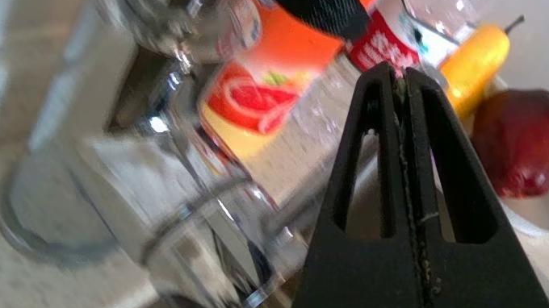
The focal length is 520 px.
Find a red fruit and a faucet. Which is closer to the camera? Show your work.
Red fruit: at (521, 131), depth ≈ 39.4 cm
Faucet: at (126, 181), depth ≈ 15.4 cm
Depths: 15.4 < 39.4
Closer to the camera: faucet
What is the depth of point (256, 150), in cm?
28.4
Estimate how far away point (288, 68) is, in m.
0.241
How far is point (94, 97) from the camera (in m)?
0.156
